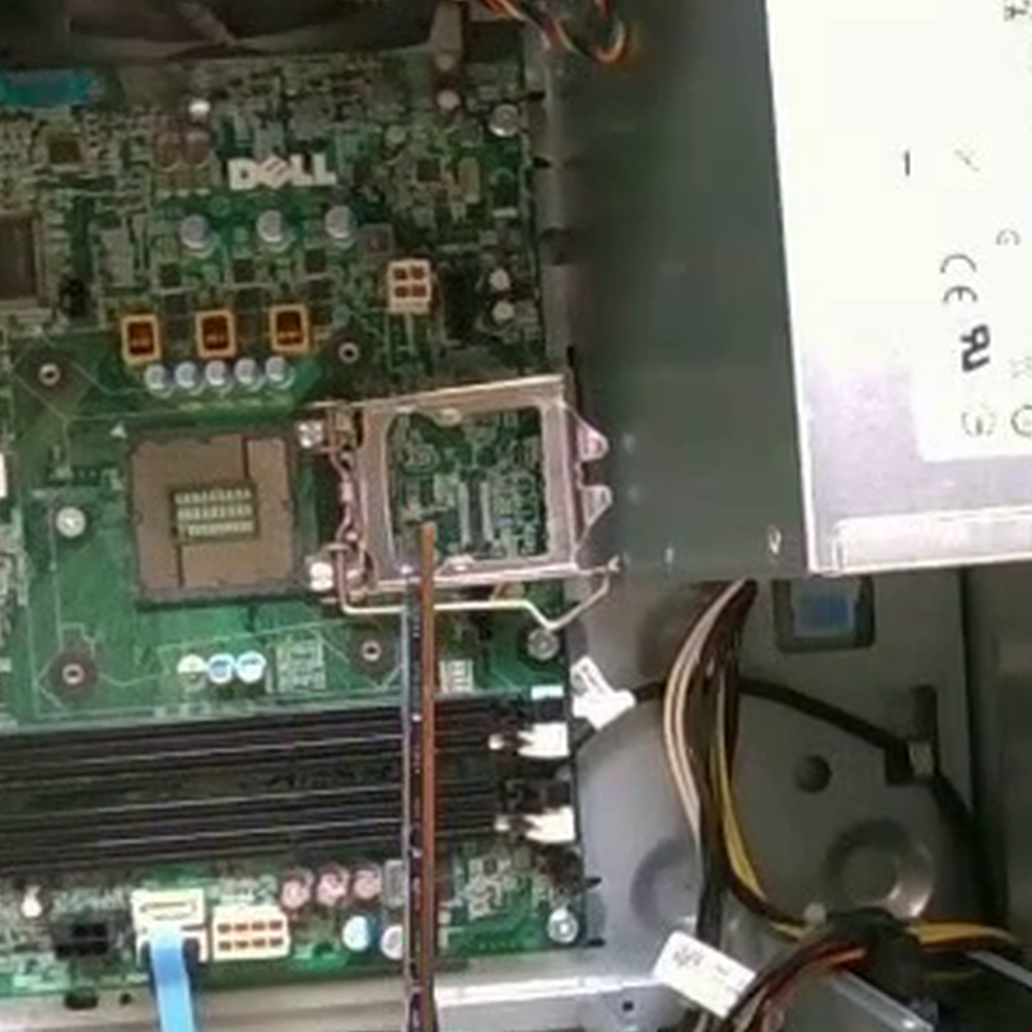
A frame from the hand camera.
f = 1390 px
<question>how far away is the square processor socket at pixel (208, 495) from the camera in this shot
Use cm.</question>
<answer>~34.5 cm</answer>
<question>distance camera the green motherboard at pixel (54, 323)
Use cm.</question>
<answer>~34.3 cm</answer>
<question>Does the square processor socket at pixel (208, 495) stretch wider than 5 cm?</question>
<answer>No</answer>
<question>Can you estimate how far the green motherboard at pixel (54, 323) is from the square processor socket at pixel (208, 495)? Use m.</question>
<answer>~0.057 m</answer>
